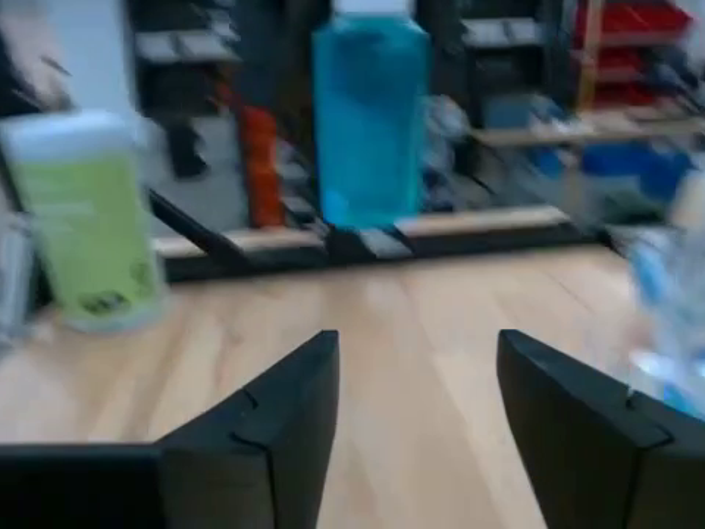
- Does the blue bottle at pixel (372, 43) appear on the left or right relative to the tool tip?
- Left for the blue bottle at pixel (372, 43).
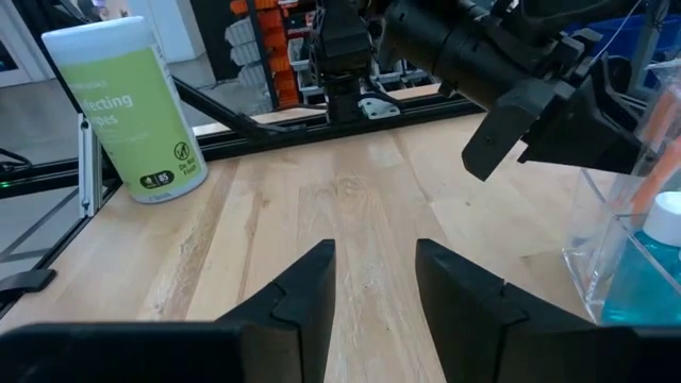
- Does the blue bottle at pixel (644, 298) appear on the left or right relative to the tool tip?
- Right for the blue bottle at pixel (644, 298).
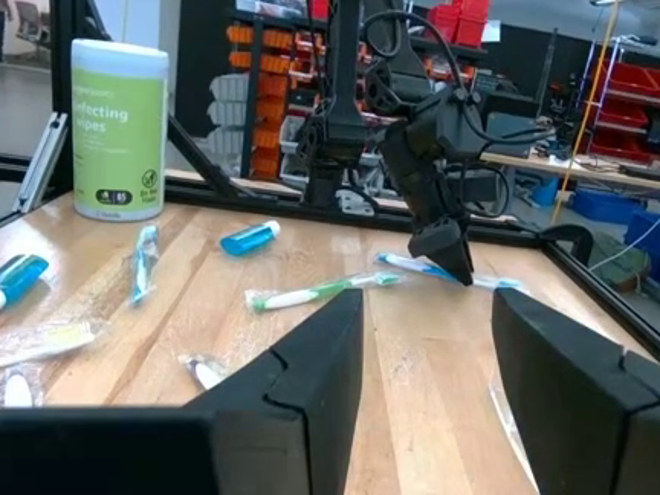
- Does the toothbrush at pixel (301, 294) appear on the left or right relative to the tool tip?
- Left for the toothbrush at pixel (301, 294).
